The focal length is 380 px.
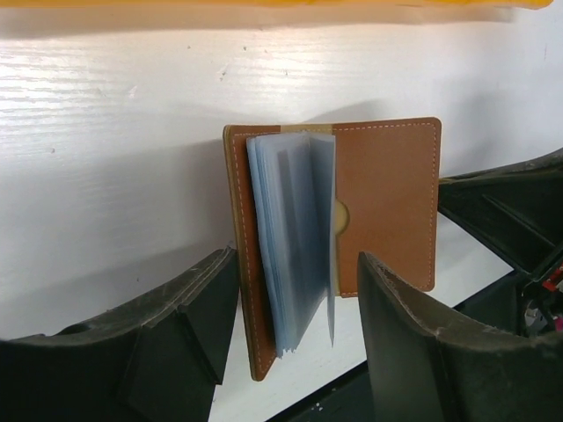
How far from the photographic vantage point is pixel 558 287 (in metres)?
0.202

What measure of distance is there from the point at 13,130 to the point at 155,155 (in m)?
0.050

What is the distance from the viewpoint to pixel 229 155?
0.453ft

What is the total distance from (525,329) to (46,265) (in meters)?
0.431

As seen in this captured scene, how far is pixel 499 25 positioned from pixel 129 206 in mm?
320

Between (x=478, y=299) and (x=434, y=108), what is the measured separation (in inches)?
7.23

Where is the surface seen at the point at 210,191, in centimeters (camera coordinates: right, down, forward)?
(-3.4, -1.0, 18.8)

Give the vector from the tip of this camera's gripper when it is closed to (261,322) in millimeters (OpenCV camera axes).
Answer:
(-14, 26, 2)

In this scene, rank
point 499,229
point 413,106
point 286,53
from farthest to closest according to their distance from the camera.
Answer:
point 413,106 → point 499,229 → point 286,53

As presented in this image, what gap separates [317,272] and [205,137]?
82mm

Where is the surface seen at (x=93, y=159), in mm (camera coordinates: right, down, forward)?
(-75, -21, 159)

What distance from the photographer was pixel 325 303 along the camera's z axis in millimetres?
235

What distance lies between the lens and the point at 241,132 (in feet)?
0.465

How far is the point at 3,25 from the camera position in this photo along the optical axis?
0.456 ft

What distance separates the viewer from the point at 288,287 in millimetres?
153

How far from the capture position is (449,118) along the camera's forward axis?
0.283m

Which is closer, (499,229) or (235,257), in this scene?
(235,257)

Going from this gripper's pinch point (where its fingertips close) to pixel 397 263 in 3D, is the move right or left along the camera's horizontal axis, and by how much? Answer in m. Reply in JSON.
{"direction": "right", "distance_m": 0.059}

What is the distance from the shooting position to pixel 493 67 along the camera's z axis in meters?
0.307

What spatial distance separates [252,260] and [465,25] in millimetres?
258

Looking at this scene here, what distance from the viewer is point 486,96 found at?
0.307 meters

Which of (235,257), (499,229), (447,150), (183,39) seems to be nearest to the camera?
(235,257)

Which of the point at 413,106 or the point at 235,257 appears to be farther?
the point at 413,106

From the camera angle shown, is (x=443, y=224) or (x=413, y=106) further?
(x=443, y=224)

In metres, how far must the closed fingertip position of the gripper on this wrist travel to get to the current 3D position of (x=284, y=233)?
0.011

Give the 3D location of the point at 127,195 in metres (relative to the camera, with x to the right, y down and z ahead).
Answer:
(-0.066, -0.007, 0.167)

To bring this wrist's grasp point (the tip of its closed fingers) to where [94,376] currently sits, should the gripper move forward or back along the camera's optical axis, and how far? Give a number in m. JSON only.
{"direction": "back", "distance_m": 0.095}
